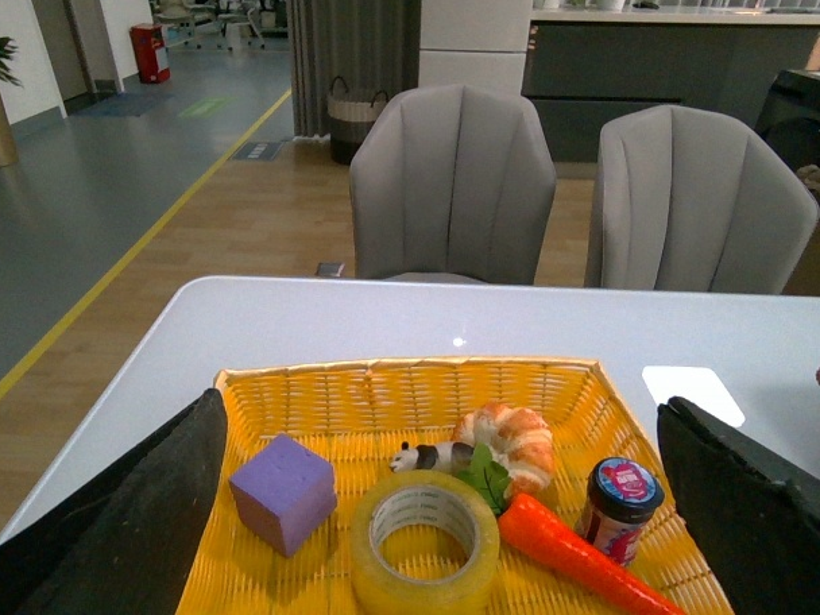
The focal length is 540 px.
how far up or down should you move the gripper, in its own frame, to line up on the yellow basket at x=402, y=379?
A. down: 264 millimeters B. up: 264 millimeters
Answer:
A
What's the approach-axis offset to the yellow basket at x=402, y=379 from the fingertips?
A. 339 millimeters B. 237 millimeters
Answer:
A
